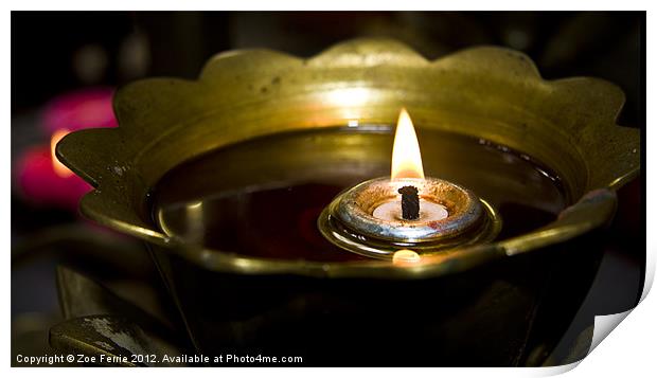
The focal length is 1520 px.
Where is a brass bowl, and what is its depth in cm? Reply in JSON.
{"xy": [366, 99], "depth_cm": 46.9}
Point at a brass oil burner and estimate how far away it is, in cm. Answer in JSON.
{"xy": [316, 166], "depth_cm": 44.0}
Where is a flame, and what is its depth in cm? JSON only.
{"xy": [406, 150], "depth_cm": 41.7}
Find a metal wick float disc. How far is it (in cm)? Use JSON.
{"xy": [405, 233], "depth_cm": 38.7}
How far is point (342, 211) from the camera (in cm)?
40.1
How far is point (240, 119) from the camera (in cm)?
45.8
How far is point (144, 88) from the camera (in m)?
0.444
